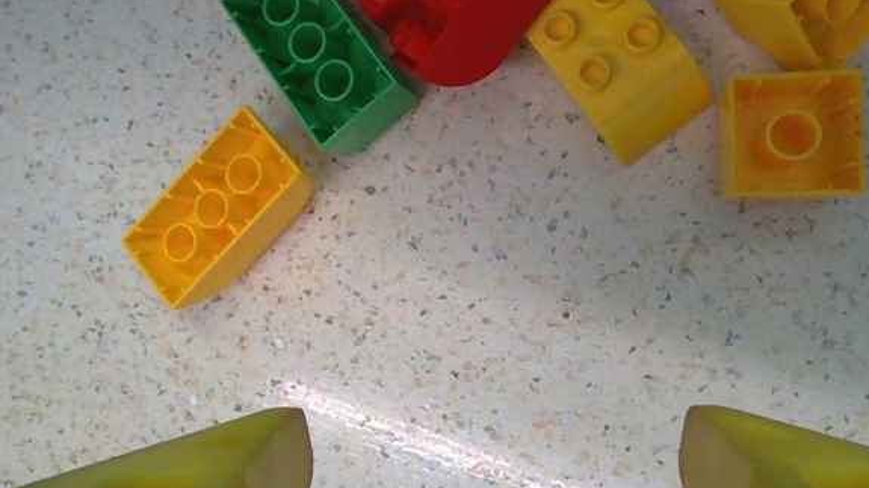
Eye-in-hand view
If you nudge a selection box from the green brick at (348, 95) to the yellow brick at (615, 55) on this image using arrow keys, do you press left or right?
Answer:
right
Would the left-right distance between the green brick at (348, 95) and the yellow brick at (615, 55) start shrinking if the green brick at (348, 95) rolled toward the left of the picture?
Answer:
no
